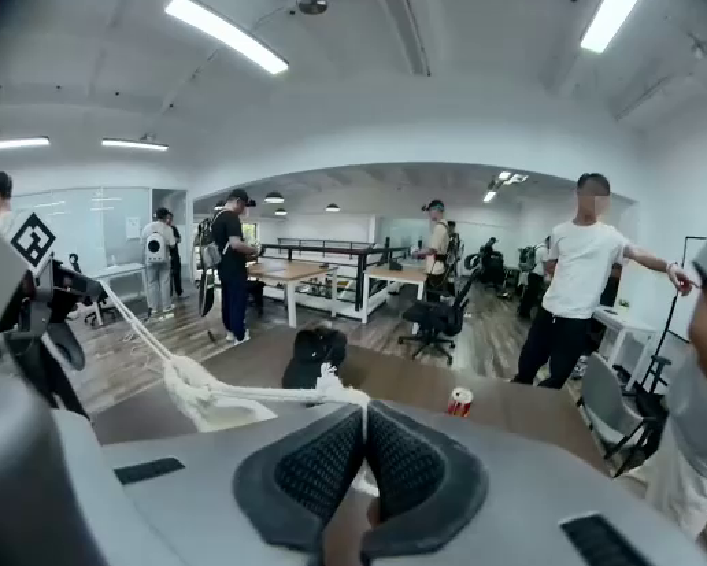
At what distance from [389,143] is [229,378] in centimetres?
280.5

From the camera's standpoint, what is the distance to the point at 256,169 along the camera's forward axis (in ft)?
10.751

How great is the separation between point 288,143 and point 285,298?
2485mm

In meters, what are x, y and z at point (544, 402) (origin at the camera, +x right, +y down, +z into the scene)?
(0.572, 0.354, 0.417)

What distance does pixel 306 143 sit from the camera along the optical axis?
2.799 metres

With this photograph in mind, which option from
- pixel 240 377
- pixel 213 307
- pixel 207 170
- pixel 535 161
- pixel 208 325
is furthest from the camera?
pixel 207 170

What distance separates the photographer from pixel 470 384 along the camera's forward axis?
0.541 meters

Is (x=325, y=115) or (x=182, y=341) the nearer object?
(x=182, y=341)

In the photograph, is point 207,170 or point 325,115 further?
point 207,170

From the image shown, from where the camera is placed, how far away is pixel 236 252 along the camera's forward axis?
1810mm

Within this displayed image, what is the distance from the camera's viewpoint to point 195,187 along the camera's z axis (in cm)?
425.0

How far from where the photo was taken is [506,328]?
2720 mm

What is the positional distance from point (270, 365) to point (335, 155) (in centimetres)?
285.4

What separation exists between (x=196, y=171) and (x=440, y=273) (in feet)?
19.163

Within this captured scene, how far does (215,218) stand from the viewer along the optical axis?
5.581 feet

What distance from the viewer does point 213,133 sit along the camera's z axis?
3626 mm

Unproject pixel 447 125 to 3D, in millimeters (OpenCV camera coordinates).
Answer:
(1055, -1862, 1967)

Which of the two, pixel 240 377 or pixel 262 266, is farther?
pixel 262 266

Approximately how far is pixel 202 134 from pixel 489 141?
545.0 cm

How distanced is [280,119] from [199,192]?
280.3 cm

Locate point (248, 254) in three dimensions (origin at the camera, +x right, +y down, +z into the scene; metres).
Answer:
(-0.984, -0.276, 1.850)

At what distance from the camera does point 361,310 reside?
2.964 meters

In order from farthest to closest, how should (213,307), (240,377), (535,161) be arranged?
(213,307) → (535,161) → (240,377)
